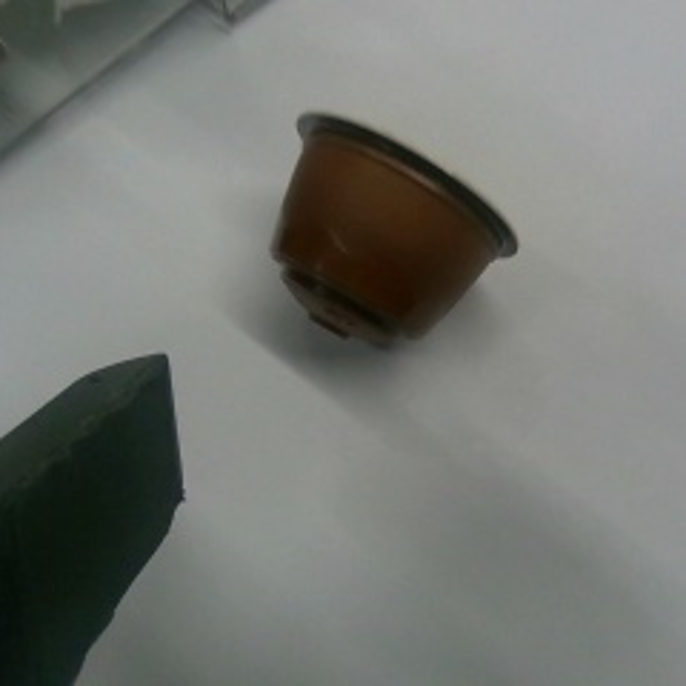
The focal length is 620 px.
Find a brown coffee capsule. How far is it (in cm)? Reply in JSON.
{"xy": [393, 244], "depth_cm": 11.6}
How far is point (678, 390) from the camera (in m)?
0.155
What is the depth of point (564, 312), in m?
0.159
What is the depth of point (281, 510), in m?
0.135
